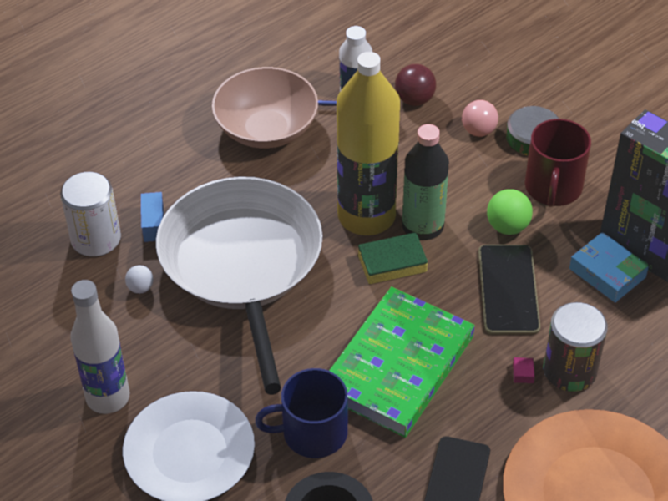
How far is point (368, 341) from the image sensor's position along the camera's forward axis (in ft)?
6.470

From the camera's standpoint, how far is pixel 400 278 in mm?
2080

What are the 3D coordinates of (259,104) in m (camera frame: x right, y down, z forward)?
(-0.120, -0.235, 2.307)

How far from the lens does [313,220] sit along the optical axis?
6.896ft

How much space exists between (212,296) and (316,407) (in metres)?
0.245

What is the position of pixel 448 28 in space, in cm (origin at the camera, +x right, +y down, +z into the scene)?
(19.5, -37.6, 243.1)

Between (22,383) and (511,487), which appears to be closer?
(511,487)

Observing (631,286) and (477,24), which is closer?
(631,286)

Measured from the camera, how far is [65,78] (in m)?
2.358

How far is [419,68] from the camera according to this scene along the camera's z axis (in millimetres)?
2270

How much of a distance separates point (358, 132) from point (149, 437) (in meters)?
0.502

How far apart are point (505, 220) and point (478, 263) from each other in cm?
7.4

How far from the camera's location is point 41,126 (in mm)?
2287

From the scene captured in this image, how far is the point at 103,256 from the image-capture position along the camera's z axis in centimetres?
211.1

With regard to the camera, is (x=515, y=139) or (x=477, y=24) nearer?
(x=515, y=139)

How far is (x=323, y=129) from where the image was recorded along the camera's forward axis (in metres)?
2.279

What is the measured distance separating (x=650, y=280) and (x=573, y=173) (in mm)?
194
